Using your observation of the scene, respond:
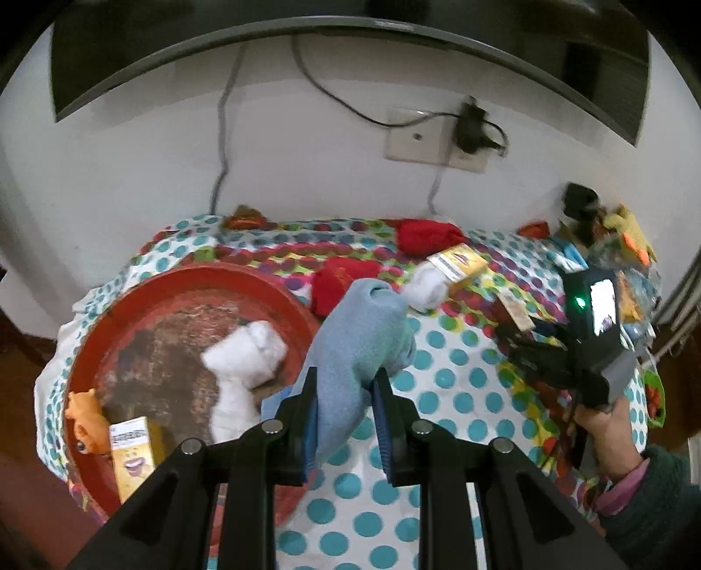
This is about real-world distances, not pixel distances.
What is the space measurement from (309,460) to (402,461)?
0.092 feet

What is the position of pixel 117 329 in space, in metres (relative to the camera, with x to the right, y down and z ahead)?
(-0.300, 0.036, 0.258)

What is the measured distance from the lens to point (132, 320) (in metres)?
0.28

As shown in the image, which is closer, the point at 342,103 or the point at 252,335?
the point at 252,335

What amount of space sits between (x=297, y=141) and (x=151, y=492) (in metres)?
0.41

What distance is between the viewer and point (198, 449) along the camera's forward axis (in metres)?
0.06

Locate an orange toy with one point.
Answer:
(85, 417)

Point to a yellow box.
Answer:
[131, 451]

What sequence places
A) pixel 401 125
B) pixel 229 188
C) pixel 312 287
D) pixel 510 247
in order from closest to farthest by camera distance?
pixel 312 287, pixel 401 125, pixel 229 188, pixel 510 247

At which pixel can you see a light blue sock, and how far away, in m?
(363,328), 0.108 m

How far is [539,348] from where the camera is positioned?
8.57 inches

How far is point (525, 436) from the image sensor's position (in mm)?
211

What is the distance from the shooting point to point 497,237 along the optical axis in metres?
0.44

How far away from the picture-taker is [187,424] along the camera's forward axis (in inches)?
8.25

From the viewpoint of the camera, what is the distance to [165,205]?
383mm

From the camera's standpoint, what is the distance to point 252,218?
0.41 meters

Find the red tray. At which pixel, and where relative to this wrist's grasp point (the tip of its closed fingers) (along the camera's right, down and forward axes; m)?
(192, 280), offset (-0.197, -0.063, 0.177)

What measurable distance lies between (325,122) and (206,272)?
259 millimetres

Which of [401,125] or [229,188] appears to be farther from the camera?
[229,188]

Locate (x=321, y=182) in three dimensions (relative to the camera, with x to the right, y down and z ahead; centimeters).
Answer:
(-3.8, -18.6, 38.9)

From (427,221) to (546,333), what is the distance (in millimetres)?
225
